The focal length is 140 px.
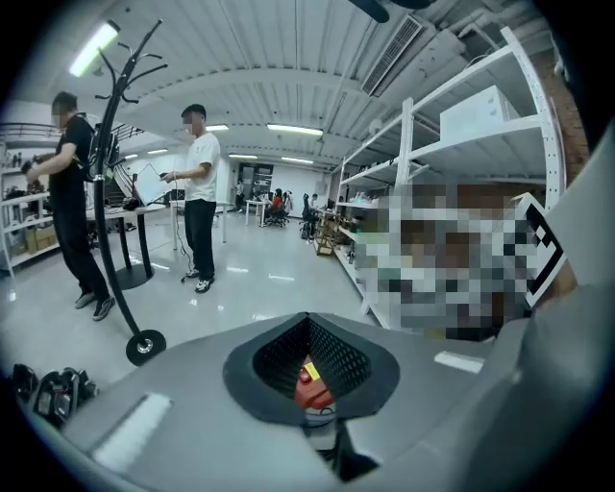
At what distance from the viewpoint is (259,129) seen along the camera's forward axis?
336.1 cm

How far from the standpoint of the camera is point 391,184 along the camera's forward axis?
1913 mm

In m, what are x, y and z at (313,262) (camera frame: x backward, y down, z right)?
(-2.298, 0.305, 0.106)

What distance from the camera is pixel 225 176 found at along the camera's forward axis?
4.810m

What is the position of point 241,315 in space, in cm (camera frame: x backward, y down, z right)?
(-103.5, 57.7, -52.2)

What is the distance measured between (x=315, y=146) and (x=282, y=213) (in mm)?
2576

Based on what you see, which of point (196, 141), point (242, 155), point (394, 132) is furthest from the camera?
point (242, 155)

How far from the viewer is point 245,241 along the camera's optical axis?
108.42 inches

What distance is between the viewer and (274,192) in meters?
5.000

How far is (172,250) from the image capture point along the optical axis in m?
1.778

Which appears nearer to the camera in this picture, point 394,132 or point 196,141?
point 196,141

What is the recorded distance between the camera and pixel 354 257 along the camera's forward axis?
206.5cm

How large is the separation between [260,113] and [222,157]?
2.867 metres

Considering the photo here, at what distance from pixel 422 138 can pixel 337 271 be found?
1.963 meters

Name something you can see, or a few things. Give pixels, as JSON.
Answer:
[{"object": "red canister vacuum cleaner", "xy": [309, 384]}]

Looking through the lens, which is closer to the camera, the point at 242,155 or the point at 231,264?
the point at 231,264

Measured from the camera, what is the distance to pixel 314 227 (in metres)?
3.735

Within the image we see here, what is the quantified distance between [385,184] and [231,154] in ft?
17.790
